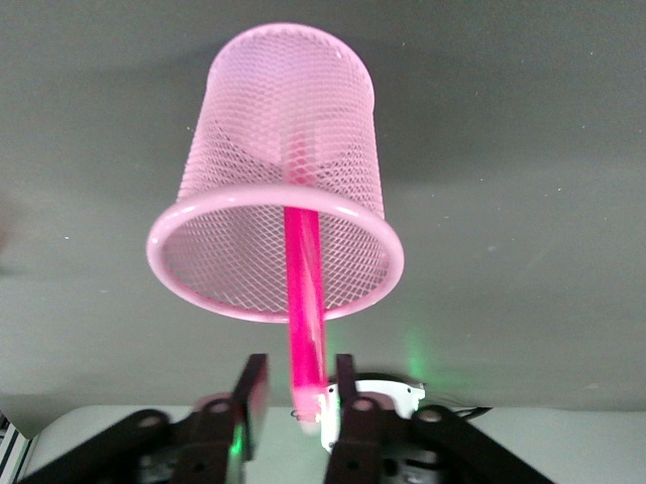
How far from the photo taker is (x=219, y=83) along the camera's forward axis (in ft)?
0.514

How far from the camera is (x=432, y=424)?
0.106 metres

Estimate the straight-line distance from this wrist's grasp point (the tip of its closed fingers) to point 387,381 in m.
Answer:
0.451

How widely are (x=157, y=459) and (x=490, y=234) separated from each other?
255 mm

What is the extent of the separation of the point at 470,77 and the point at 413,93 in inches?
1.06

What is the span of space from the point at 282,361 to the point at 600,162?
1.451 feet

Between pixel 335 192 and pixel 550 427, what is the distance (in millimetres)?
914

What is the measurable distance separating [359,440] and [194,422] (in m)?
0.050

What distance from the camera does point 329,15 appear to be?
159mm

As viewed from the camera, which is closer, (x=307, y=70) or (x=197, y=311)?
(x=307, y=70)

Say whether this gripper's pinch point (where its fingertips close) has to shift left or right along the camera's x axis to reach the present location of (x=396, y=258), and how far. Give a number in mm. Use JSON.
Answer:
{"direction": "right", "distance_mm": 34}

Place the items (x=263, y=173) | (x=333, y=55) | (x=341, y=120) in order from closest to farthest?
(x=263, y=173) → (x=341, y=120) → (x=333, y=55)

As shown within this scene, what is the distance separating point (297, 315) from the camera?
139mm

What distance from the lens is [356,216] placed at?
0.114m

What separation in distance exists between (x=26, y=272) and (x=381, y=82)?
1.111ft

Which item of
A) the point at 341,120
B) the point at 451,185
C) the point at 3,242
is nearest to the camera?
the point at 341,120

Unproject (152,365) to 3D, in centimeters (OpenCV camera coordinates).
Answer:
(-25.1, 17.3, 56.4)

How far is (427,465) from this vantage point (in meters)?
0.104

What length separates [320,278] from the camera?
14.2 centimetres

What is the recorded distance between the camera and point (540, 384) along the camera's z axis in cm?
64.8

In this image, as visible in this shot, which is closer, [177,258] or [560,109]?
[177,258]

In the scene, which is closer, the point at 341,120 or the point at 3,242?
the point at 341,120

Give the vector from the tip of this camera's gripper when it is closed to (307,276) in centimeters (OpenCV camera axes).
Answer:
(0.4, -5.1, -2.6)

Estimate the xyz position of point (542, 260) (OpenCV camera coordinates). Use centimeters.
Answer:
(17.7, 1.2, 31.8)

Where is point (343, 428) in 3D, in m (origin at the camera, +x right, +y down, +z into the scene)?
(0.005, 0.049, 0.105)

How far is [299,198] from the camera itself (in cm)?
10.8

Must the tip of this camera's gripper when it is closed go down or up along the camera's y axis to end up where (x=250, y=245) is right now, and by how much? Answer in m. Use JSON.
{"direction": "up", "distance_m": 0.063}
